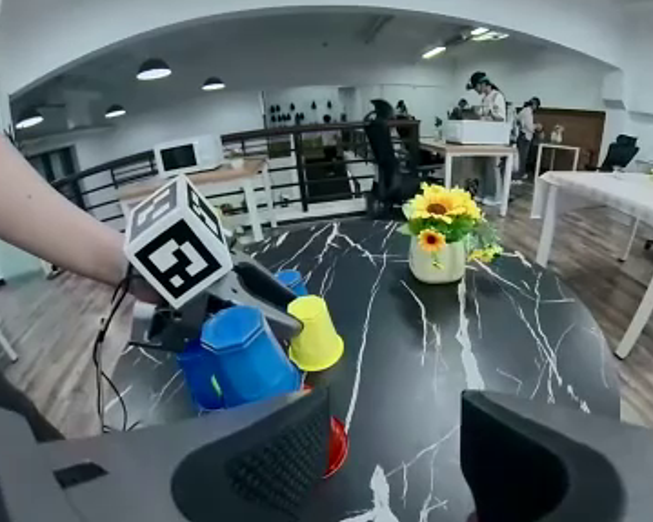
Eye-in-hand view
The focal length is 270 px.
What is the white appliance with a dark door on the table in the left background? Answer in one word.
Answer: Microwave
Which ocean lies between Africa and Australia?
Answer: The Indian Ocean
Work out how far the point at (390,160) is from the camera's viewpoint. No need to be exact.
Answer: ~7 feet
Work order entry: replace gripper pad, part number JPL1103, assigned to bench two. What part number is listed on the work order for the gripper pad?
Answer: JPL1103
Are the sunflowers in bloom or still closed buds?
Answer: The sunflowers are in bloom.
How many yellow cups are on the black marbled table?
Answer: There is one yellow cup.
